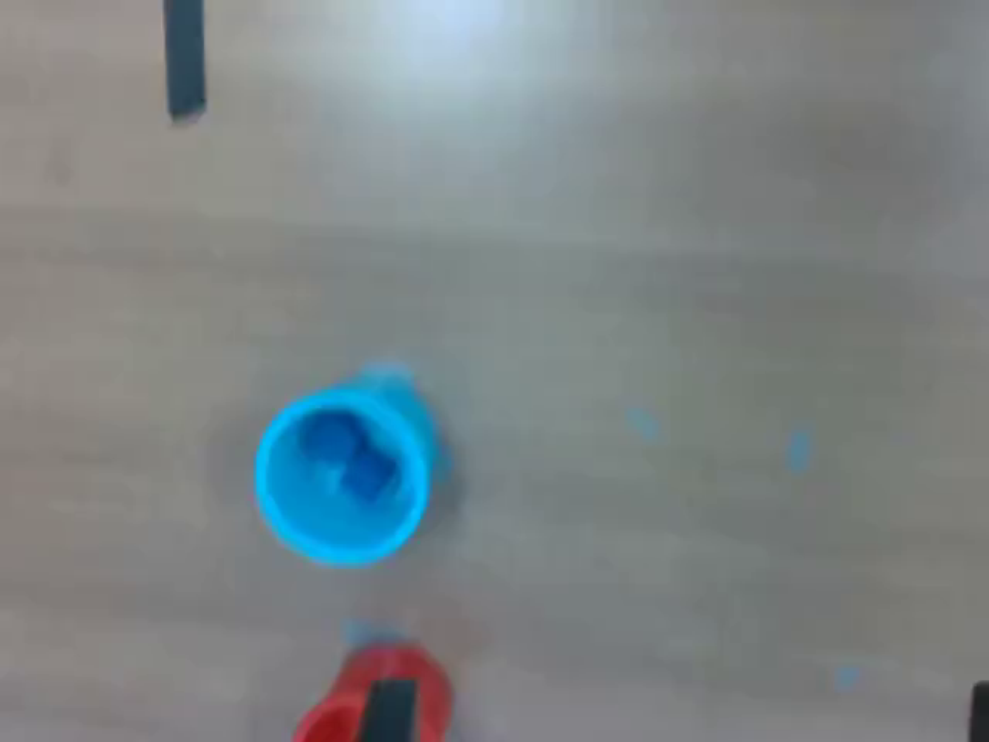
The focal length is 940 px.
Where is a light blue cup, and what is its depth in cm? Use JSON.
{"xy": [345, 464], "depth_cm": 58.6}
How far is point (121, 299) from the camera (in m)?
0.59
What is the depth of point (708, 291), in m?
0.55
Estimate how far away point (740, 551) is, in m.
0.59
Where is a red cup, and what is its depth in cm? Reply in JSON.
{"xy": [368, 657], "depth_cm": 61.8}
